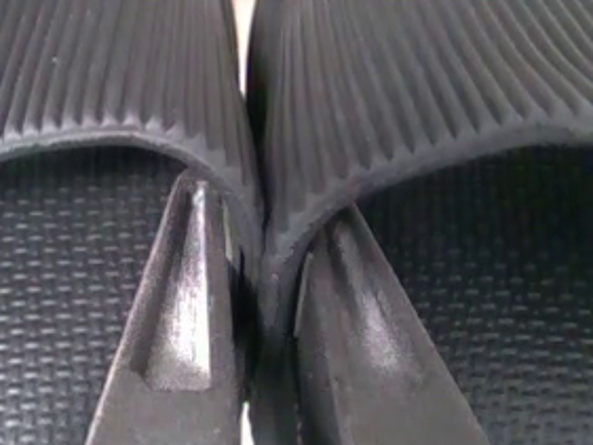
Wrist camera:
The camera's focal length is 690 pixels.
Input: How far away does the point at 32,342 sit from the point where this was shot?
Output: The camera sees the point at 32,342 at a depth of 10.3 cm.
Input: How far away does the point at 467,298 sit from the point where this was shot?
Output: The estimated depth of the point at 467,298 from the camera is 11.9 cm.
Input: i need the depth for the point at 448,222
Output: The distance from the camera to the point at 448,222 is 12.2 cm.
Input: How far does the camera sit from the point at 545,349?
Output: The camera sees the point at 545,349 at a depth of 11.7 cm.
